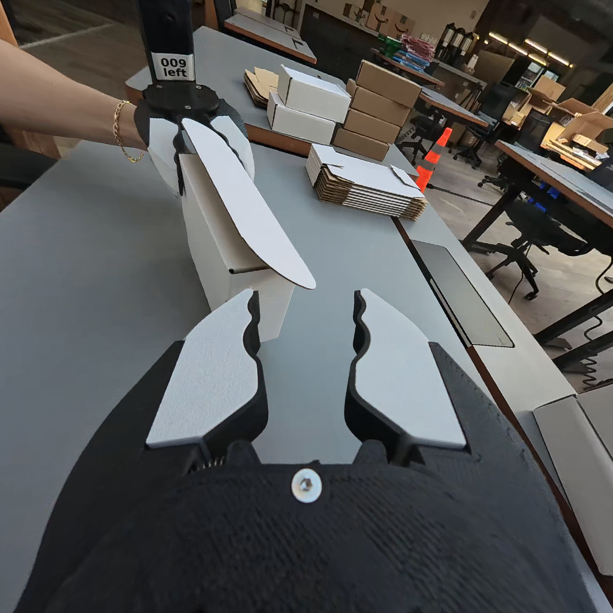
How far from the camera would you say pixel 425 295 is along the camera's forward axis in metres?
0.428

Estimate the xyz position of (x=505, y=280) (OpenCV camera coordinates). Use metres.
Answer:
(1.699, -0.225, 2.198)

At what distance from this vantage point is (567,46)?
15.982ft

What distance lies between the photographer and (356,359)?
0.085m

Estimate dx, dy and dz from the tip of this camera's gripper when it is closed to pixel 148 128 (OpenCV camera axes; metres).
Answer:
(-0.153, -0.164, 0.104)

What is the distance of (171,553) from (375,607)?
32mm

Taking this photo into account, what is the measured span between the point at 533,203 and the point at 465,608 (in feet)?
9.427

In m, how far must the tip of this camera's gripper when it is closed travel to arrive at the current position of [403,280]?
0.337

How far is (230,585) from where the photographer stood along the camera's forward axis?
39mm

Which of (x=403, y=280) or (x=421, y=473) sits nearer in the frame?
(x=421, y=473)

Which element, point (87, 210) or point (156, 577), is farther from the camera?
point (87, 210)

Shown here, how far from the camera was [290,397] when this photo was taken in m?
0.251

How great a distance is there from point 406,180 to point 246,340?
2.160 ft

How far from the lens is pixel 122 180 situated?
0.377m

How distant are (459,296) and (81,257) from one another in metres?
0.546

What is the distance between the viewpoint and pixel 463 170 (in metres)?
4.306

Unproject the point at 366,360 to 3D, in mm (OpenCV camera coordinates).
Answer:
(19, 18, 83)

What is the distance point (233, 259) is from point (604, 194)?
2.416 meters

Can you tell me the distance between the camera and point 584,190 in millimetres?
1468

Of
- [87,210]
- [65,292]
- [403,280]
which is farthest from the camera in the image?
[403,280]

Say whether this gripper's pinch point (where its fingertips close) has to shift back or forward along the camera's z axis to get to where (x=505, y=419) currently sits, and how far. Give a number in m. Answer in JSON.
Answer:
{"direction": "back", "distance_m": 0.079}

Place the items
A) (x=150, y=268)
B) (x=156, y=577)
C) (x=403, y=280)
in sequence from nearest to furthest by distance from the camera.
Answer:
(x=156, y=577) → (x=150, y=268) → (x=403, y=280)

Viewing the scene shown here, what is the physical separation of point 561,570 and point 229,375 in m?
0.078

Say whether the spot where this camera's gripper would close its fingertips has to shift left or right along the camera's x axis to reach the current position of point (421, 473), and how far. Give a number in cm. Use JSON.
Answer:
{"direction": "right", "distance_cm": 2.5}

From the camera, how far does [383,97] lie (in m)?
0.631

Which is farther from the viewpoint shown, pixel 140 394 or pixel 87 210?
pixel 87 210

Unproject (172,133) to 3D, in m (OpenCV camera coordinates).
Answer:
(-0.131, -0.169, 0.251)
